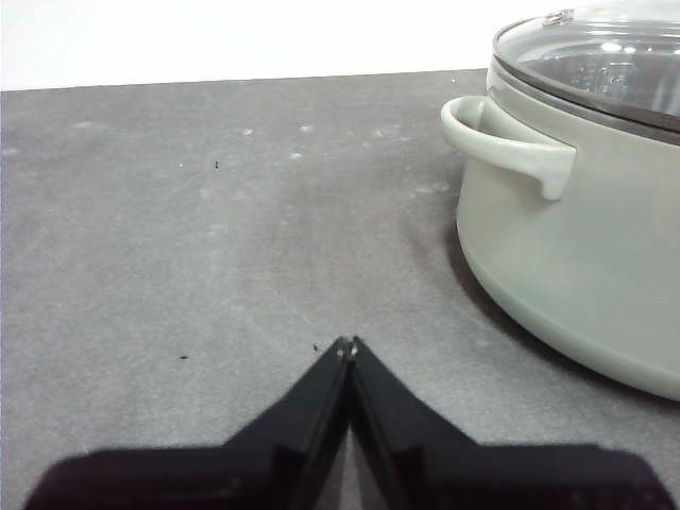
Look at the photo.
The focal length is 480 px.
1. Which sits in front relative to the camera, point (x=16, y=244) or point (x=119, y=374)?
[A] point (x=119, y=374)
[B] point (x=16, y=244)
[A]
2. Which has the larger distance to the camera, point (x=31, y=236) or point (x=227, y=94)?
[A] point (x=31, y=236)
[B] point (x=227, y=94)
[B]
3. I want the depth gap: how far behind point (x=78, y=388) is point (x=135, y=92)?
[A] 0.397m
[B] 0.231m
[A]
4. If you measured straight from point (x=119, y=374) to point (x=78, y=388) with a ruler, what would you get?
[A] 0.010m
[B] 0.020m
[B]
5. So how far away from us is point (x=273, y=340) in this picture?
[A] 0.594m
[B] 0.278m
[C] 0.061m
[D] 0.130m
[B]
